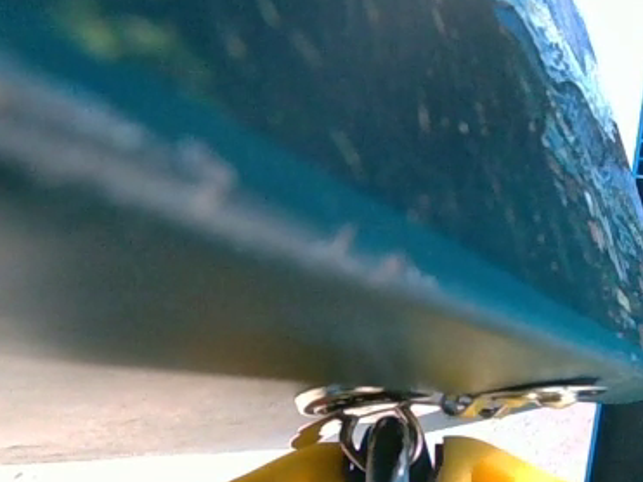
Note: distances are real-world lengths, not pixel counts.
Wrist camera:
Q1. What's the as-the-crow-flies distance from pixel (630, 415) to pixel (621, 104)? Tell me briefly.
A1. Around 31.2 centimetres, point to point.

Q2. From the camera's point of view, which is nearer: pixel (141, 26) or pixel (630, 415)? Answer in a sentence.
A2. Pixel (141, 26) is in front.

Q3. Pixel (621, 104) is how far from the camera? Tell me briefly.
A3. 53.7 centimetres, roughly.

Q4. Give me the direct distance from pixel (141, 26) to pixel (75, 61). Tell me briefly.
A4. approx 0.4 centimetres

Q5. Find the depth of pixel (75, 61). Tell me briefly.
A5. 2.9 centimetres.

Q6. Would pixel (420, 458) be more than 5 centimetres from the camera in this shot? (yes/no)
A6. Yes

